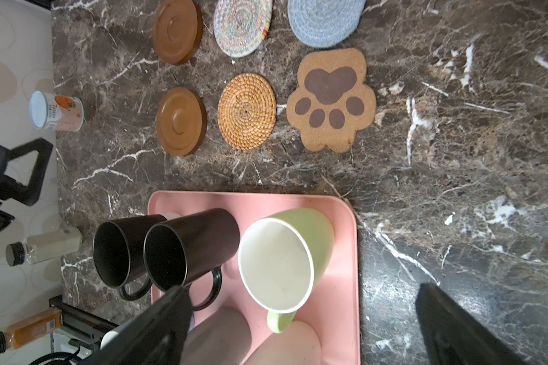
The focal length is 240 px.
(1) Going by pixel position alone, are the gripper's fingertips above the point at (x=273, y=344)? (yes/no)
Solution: yes
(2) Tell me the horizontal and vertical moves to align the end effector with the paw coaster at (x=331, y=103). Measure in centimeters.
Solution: right 3.8, up 1.3
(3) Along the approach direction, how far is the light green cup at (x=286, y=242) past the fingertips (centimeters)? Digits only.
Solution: 15.3
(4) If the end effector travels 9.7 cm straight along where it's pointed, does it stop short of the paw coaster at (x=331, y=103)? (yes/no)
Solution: yes
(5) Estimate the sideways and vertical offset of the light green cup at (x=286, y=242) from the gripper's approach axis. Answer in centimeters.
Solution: left 1.9, down 12.1
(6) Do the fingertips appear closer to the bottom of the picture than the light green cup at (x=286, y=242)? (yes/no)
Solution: yes
